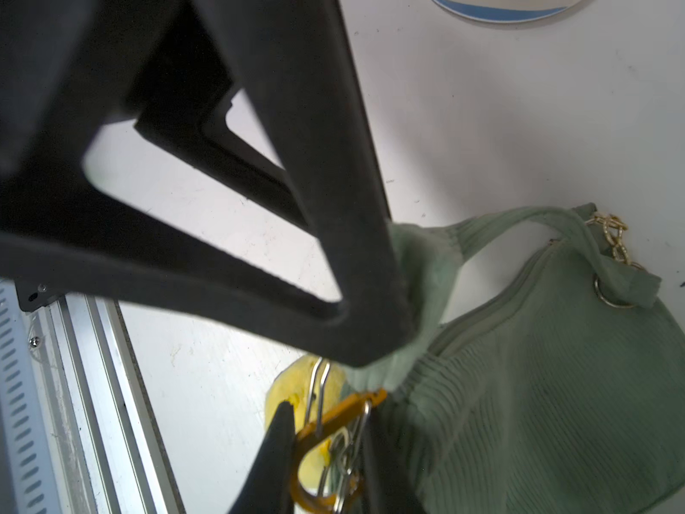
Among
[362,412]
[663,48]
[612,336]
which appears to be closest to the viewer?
[362,412]

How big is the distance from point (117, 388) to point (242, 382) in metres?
0.125

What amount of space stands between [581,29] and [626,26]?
37 millimetres

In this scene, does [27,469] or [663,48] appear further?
[663,48]

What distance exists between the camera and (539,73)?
0.928 ft

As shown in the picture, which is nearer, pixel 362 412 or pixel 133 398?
pixel 362 412

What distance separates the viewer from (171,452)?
24.3cm

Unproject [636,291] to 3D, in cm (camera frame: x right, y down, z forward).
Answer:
(21.1, 2.3, 22.2)

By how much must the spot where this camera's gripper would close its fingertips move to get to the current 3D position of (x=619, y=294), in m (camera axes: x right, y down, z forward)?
(0.206, -0.025, 0.127)

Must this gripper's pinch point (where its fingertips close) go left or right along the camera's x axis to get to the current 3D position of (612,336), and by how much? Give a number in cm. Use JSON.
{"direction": "right", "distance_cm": 19.5}

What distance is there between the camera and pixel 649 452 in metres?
0.191

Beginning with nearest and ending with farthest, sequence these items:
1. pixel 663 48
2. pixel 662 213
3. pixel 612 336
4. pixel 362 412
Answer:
pixel 362 412 < pixel 612 336 < pixel 662 213 < pixel 663 48

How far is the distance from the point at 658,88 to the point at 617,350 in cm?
22.4

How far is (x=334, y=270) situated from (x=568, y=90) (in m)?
0.343

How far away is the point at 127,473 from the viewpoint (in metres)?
0.241

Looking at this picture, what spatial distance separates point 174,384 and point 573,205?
376mm

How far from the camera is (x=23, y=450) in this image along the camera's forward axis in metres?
0.252

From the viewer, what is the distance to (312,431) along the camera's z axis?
0.086 m

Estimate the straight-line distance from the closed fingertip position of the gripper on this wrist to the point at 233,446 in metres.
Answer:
0.195

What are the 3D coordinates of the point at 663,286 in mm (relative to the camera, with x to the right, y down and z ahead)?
(241, 21, 233)

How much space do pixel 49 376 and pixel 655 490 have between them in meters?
0.481

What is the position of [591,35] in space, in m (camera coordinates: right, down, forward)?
(0.236, -0.197, 0.286)

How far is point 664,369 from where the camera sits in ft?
0.672

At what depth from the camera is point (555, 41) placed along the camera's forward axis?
289 mm

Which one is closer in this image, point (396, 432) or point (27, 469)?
point (396, 432)

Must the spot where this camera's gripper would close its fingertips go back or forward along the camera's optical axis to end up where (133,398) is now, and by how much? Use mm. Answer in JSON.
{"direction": "forward", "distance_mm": 159}

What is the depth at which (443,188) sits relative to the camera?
10.54 inches
